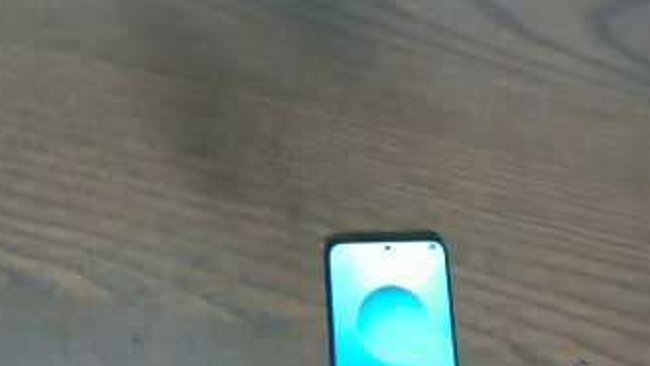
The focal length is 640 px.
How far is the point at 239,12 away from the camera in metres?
0.41

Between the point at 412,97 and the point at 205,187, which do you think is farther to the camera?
the point at 412,97

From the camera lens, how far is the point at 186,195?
378 mm

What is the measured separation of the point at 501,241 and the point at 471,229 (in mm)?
21

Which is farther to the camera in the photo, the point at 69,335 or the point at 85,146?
the point at 85,146

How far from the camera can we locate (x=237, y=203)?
383 mm

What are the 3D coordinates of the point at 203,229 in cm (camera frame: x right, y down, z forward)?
(-7.2, 2.7, 37.5)

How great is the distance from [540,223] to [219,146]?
0.694ft

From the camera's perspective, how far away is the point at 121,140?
37.7 centimetres

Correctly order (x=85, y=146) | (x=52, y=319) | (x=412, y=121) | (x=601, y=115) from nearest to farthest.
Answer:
(x=52, y=319) < (x=85, y=146) < (x=412, y=121) < (x=601, y=115)

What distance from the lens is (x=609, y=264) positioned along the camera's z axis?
427mm

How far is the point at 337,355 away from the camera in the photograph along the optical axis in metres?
0.37

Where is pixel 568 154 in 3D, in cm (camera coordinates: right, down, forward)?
(16.1, -1.9, 44.1)

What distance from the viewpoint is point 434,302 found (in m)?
0.39

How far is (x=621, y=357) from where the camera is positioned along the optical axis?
41.4 cm

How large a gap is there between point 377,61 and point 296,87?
0.190 ft

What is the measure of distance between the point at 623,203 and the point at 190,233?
28.6cm

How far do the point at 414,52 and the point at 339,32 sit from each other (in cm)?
5.2

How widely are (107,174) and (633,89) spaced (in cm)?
36.2

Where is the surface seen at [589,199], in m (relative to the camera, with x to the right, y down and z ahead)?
(0.174, 0.011, 0.436)

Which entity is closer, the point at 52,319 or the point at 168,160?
the point at 52,319

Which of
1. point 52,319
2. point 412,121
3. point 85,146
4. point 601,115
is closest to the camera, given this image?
point 52,319

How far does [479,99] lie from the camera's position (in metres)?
0.44
